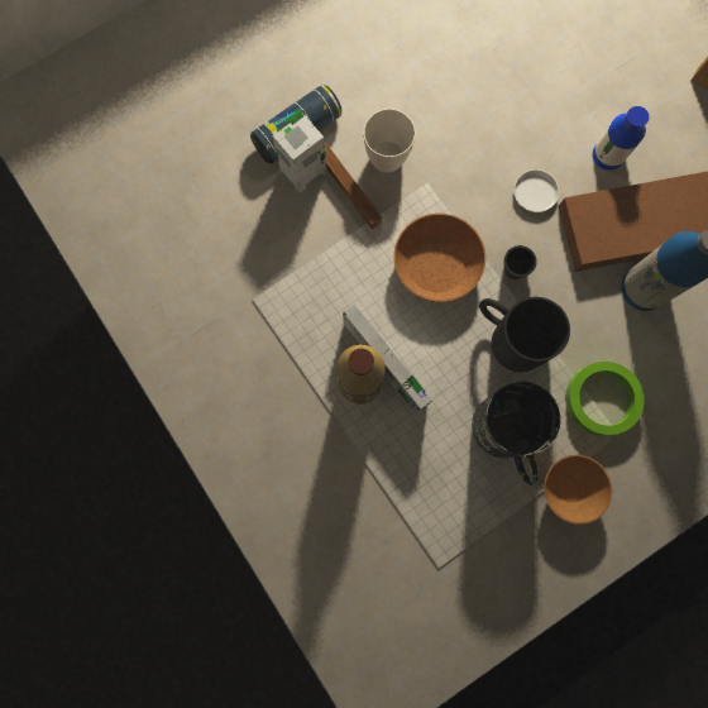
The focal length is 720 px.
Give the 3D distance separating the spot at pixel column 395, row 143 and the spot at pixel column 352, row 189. approx. 10.3 centimetres
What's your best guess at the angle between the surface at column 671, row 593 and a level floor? approx. 90 degrees
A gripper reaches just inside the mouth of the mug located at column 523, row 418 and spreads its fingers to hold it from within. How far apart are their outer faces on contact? approx. 8.9 centimetres
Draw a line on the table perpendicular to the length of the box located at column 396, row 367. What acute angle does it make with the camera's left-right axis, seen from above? approx. 37 degrees
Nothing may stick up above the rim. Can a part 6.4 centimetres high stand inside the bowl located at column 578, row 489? no
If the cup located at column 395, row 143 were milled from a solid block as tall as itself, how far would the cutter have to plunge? approx. 7.4 centimetres
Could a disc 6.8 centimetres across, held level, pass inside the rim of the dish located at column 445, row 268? yes
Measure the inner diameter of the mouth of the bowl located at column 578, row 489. approx. 8.6 centimetres
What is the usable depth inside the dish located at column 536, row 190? approx. 0.8 centimetres
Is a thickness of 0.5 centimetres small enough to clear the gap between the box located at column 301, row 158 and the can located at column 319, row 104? yes
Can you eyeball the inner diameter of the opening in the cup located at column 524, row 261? approx. 3.9 centimetres
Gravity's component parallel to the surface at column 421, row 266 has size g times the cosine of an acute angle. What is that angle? approx. 90 degrees
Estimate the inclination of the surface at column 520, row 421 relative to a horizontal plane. approx. 0 degrees
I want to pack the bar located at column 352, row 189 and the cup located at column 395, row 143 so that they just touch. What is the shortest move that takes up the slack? approx. 3.6 centimetres
